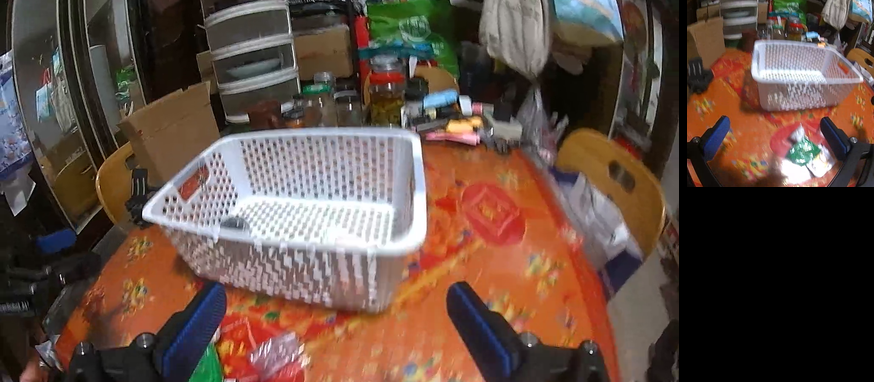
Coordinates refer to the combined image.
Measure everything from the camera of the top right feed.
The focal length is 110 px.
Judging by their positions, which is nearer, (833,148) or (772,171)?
(833,148)

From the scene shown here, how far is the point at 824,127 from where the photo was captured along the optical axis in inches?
3.99

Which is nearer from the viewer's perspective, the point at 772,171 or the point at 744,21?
the point at 772,171

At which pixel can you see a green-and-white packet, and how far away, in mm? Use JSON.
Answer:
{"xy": [804, 151], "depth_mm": 234}

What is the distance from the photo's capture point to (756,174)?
194 mm

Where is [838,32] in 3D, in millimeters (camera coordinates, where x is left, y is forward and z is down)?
(-655, 906, -651)

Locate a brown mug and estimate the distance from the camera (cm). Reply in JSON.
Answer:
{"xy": [747, 40], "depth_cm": 52.8}

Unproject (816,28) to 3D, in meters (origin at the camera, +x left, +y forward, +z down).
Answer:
(-0.479, 1.128, -0.808)

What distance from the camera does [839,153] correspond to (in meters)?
0.069

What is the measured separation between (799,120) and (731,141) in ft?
0.672

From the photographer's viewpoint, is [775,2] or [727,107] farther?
[775,2]

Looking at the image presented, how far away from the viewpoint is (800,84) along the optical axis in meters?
0.234

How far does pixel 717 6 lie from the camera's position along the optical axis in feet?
2.238

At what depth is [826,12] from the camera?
28.77 inches

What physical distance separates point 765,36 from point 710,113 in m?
0.550

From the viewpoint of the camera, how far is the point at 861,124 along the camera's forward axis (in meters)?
0.311

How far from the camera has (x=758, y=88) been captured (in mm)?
237

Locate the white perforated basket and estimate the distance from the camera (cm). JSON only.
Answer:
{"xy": [771, 80], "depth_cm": 21.5}

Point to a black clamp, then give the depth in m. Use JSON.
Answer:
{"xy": [696, 76], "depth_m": 0.302}

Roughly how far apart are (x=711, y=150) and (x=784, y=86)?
0.192 m

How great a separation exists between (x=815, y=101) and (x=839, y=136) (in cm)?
23.8

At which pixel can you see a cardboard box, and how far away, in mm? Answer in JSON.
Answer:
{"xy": [700, 42], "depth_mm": 309}
